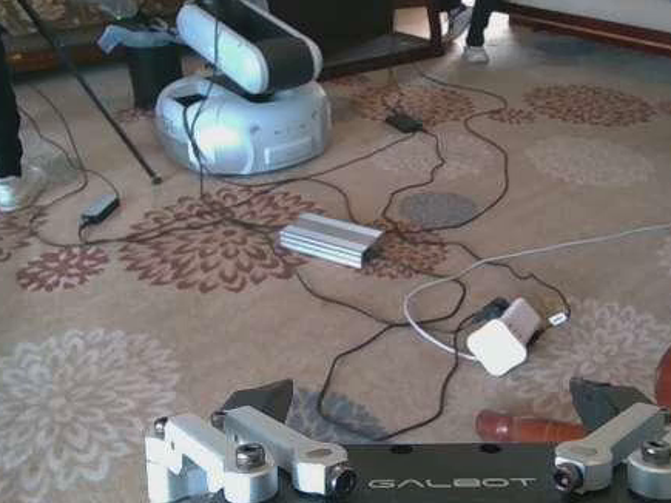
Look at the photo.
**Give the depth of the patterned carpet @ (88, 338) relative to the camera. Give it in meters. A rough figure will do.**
1.38 meters

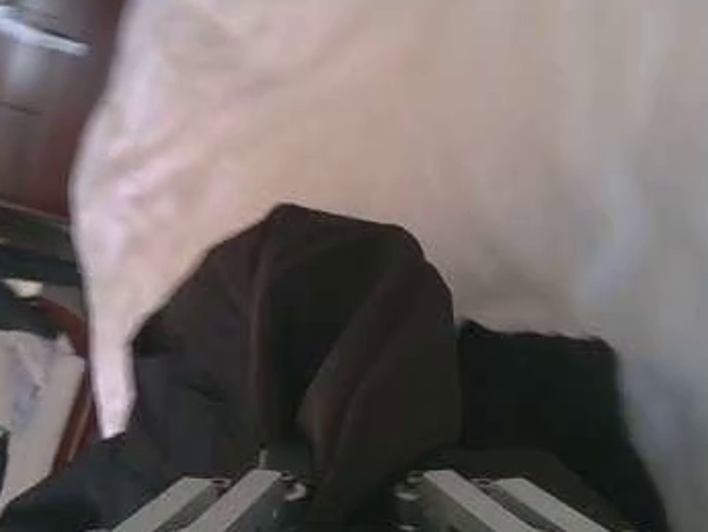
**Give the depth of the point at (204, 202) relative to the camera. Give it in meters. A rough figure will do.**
0.72 meters

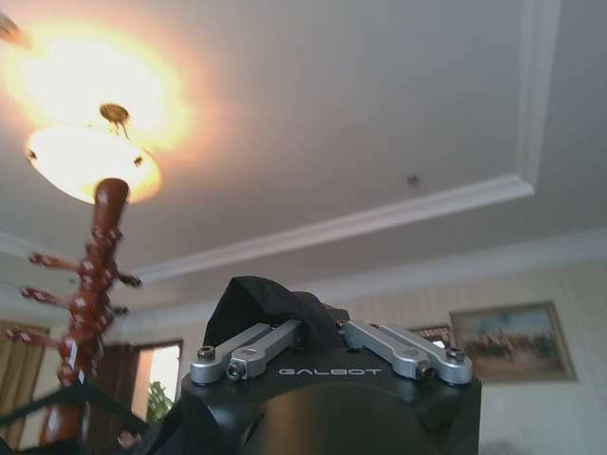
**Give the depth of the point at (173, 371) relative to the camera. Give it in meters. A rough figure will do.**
4.44 meters

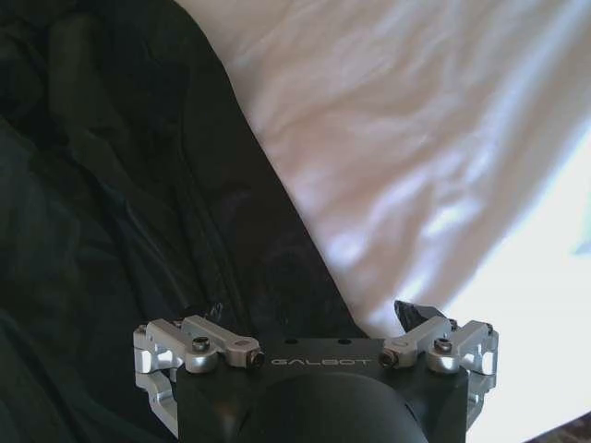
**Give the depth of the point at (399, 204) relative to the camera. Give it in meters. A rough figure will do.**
0.26 meters

